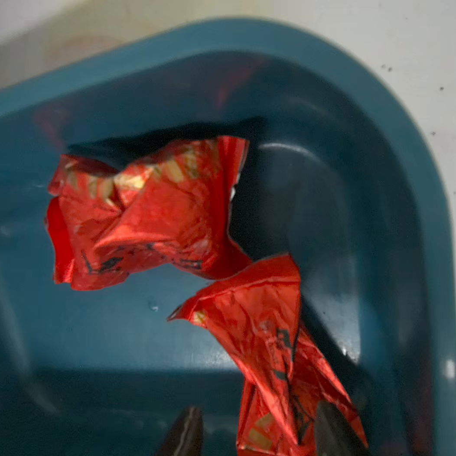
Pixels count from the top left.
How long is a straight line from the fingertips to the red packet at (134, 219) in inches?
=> My estimate: 3.0 in.
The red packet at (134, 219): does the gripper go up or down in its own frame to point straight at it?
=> You'd move up.
